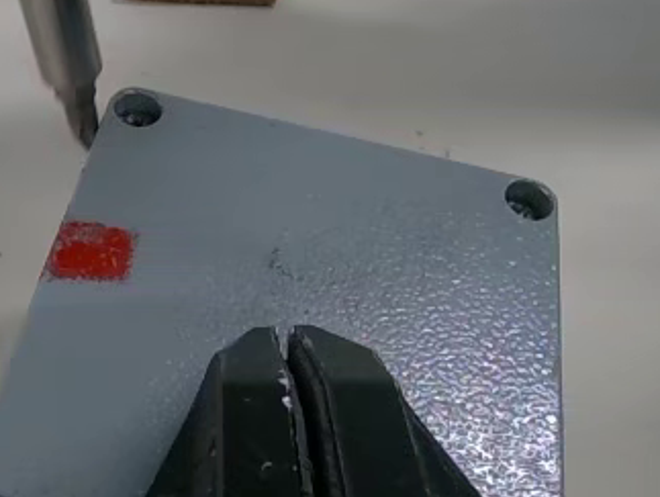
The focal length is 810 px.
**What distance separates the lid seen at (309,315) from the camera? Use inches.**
approx. 4.1 inches

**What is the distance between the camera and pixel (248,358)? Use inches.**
approx. 3.5 inches

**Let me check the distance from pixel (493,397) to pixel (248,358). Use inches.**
approx. 1.3 inches

